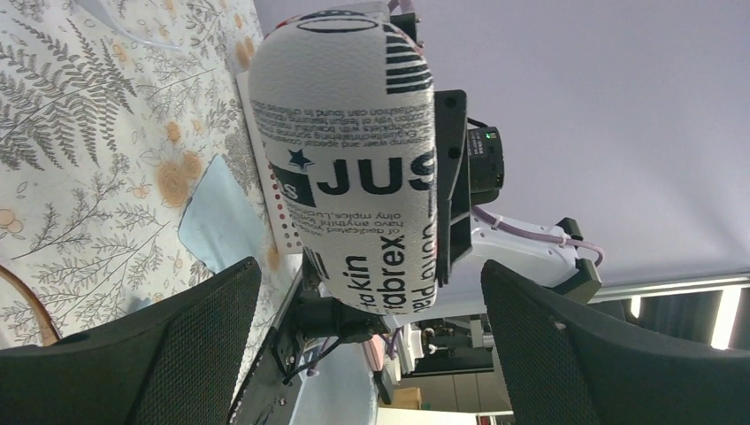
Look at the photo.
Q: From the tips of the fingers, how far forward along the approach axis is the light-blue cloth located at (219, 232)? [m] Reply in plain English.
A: Roughly 0.183 meters ahead of the tips.
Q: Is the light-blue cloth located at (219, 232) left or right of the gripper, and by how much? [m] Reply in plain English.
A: That's 0.178 meters left.
